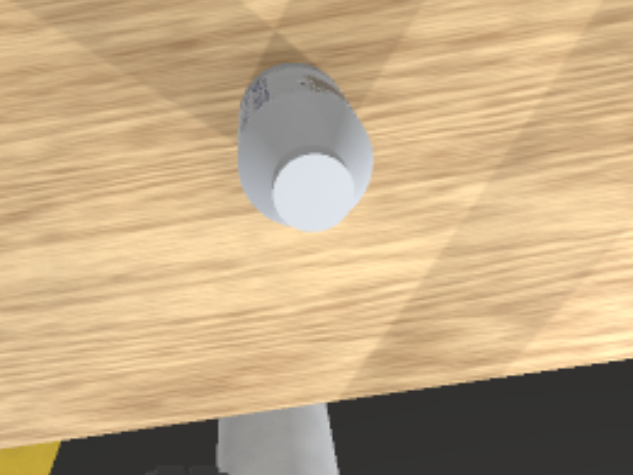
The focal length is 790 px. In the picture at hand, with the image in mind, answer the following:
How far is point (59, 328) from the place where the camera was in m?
0.447

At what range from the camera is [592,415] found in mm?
987

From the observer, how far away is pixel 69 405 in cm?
46.5

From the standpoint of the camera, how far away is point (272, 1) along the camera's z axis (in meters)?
0.395

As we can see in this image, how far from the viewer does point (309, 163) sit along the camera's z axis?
286 mm

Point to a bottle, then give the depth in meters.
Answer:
(301,149), 0.294 meters

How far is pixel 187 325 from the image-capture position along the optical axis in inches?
17.85
